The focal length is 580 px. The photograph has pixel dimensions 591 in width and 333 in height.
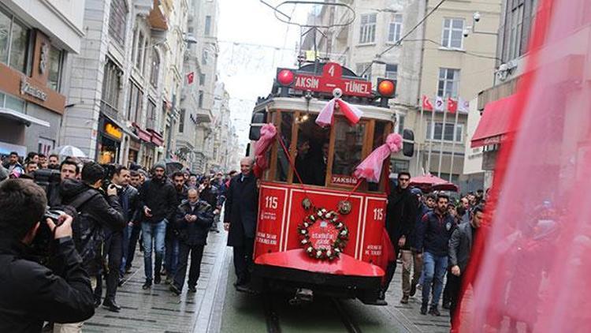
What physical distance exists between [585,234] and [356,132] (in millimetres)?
6741

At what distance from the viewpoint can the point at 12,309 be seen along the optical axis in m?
2.25

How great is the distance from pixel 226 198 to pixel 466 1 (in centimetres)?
3281

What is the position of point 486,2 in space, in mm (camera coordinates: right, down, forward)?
(12264, -10494, 37500)

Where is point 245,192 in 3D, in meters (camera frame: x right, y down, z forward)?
(-0.74, 0.39, 8.60)

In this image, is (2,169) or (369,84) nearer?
(2,169)

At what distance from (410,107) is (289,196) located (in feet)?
103

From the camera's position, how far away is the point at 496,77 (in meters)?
16.6

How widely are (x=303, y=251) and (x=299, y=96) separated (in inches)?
85.7

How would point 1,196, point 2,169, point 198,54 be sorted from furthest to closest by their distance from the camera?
point 198,54 → point 2,169 → point 1,196

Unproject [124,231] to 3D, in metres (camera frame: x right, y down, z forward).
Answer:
(-2.57, 0.98, 8.80)

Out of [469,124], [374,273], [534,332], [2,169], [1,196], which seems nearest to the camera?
[534,332]

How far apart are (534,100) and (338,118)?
21.4 ft

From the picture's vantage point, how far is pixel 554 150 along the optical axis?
1.36 meters

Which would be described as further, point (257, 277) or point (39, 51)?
point (39, 51)

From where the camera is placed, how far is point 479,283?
4.87ft

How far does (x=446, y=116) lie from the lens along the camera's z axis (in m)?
36.6

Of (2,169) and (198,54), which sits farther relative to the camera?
(198,54)

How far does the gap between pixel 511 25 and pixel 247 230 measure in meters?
11.7

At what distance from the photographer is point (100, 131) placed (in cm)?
2422

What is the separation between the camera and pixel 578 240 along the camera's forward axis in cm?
128

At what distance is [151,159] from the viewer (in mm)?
40969

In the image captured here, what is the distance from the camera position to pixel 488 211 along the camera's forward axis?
59.8 inches
